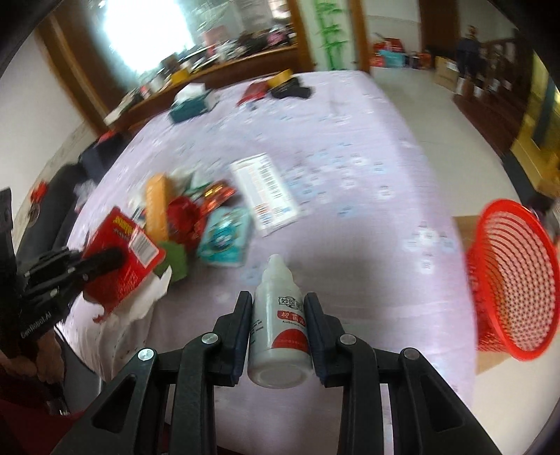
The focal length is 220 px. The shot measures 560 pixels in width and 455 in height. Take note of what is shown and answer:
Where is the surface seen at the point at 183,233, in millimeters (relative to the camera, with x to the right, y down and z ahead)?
(-124, -11, 270)

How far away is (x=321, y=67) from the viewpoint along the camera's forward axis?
2.534 feet

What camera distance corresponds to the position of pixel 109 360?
0.686ft

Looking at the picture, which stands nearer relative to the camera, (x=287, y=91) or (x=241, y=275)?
(x=241, y=275)

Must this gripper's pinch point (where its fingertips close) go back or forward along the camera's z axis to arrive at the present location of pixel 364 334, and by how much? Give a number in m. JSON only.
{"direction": "forward", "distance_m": 0.040}

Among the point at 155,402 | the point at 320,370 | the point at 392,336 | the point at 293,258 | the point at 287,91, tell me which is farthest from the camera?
the point at 287,91

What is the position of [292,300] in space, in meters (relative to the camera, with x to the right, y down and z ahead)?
(0.008, 0.028, 0.100)

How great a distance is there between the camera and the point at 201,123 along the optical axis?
0.510 metres

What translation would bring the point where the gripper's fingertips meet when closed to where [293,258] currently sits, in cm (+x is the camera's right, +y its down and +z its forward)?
(1.8, -1.9, 10.3)

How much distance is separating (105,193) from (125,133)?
924 millimetres

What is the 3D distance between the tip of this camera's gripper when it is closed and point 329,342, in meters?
0.059

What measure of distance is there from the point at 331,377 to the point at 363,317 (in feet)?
0.440

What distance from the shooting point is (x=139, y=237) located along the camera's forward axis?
0.135 metres

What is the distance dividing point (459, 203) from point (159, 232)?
59.36 inches

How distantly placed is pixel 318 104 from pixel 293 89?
10.2 cm

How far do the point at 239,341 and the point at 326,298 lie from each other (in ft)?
0.465

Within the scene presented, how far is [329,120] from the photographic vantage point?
35.8 cm

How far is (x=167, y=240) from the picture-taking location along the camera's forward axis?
0.888 feet

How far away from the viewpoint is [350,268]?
8.17 inches

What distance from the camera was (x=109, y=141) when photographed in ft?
3.104

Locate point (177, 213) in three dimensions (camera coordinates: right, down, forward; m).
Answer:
(-0.131, -0.038, 0.264)

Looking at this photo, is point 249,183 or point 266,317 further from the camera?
point 249,183

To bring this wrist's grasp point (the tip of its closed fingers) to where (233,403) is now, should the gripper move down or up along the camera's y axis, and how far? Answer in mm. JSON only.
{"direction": "down", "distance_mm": 118}

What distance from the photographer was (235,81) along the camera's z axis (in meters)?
0.737

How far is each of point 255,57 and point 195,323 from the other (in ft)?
3.124

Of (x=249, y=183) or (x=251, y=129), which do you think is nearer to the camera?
(x=249, y=183)

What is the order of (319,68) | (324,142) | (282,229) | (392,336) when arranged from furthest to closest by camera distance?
(319,68), (324,142), (282,229), (392,336)
